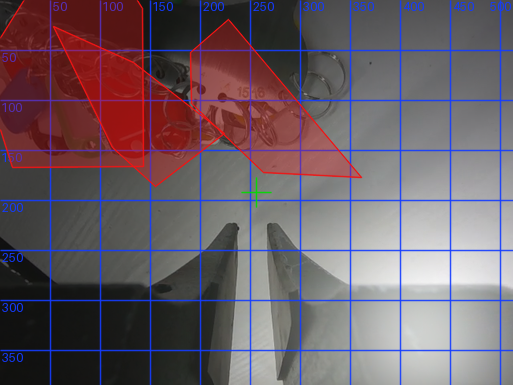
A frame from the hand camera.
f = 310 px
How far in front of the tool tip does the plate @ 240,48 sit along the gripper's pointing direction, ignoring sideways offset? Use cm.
About 5.2 centimeters
